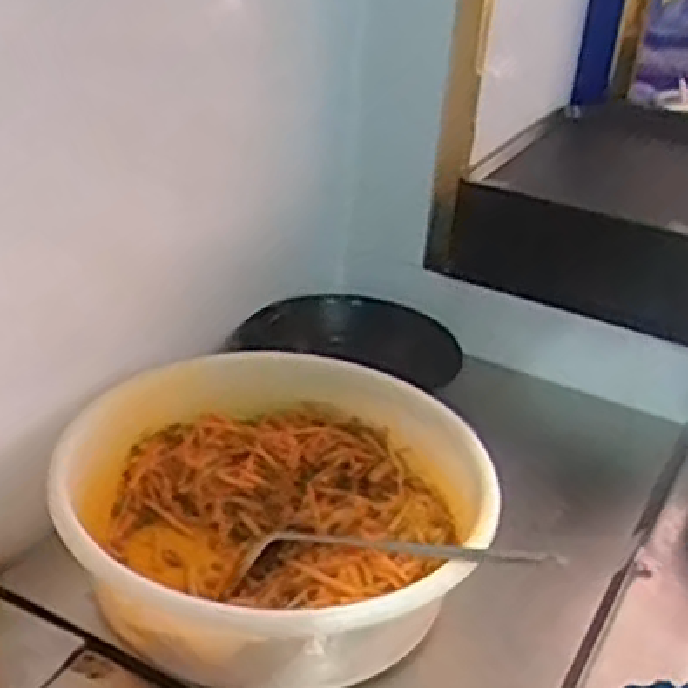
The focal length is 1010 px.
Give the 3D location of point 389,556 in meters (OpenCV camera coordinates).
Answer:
(0.036, 0.168, 0.795)

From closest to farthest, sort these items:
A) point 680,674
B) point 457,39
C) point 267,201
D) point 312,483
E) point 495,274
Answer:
point 680,674 → point 312,483 → point 457,39 → point 495,274 → point 267,201

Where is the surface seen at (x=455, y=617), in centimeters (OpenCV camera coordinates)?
(9.9, 24.3, 89.9)

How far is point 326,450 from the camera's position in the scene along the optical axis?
972 millimetres

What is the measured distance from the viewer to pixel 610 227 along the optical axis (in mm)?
1068

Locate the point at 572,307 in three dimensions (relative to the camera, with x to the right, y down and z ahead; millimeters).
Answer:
(267, -43, 1207)

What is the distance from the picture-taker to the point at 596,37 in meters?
1.496

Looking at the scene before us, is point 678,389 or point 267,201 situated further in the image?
point 267,201

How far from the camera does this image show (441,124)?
1183 millimetres

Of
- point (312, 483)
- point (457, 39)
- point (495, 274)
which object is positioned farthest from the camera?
point (495, 274)

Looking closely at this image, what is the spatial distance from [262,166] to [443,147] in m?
0.300

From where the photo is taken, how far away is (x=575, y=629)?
0.888 metres

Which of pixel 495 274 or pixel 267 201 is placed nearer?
pixel 495 274

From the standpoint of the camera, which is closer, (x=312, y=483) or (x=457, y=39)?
(x=312, y=483)

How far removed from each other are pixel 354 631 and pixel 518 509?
0.390 m

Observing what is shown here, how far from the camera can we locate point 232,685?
75.4cm

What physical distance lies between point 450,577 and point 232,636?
163 millimetres

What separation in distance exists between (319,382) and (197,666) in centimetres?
33.3

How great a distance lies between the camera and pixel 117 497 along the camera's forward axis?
0.932 metres

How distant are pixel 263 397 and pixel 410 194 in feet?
1.254

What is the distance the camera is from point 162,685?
0.784 metres

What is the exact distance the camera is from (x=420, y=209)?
125.9 centimetres

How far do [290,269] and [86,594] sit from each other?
69.2 centimetres
